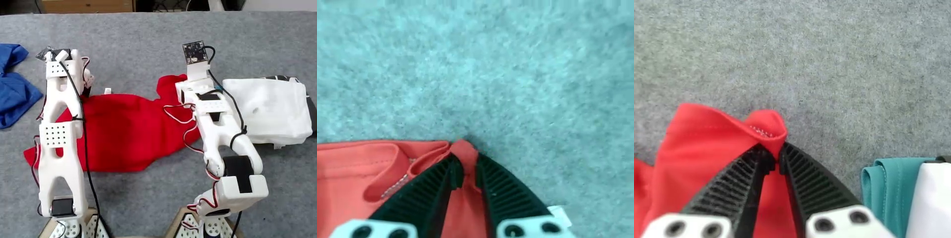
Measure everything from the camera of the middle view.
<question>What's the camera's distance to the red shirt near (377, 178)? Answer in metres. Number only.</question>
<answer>0.115</answer>
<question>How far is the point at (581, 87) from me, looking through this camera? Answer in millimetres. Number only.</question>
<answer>106</answer>
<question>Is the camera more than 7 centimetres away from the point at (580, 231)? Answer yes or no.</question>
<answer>yes</answer>
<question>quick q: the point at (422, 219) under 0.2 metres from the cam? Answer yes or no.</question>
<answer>yes</answer>
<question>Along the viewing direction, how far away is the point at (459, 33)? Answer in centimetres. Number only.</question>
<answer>9.6</answer>
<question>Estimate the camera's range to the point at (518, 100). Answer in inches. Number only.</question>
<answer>4.3</answer>
